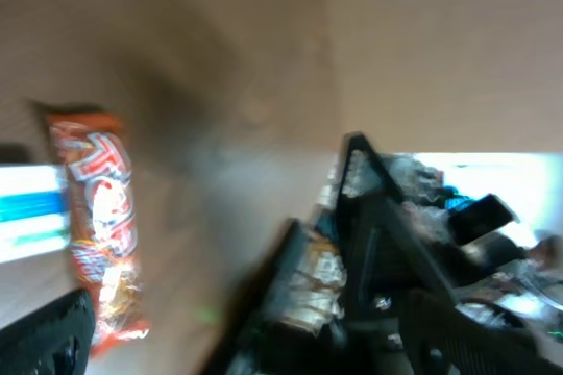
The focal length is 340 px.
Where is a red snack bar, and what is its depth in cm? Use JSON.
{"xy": [88, 142], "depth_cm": 22.9}
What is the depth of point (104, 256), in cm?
24.2
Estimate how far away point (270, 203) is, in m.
0.484
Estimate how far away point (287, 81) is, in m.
0.515
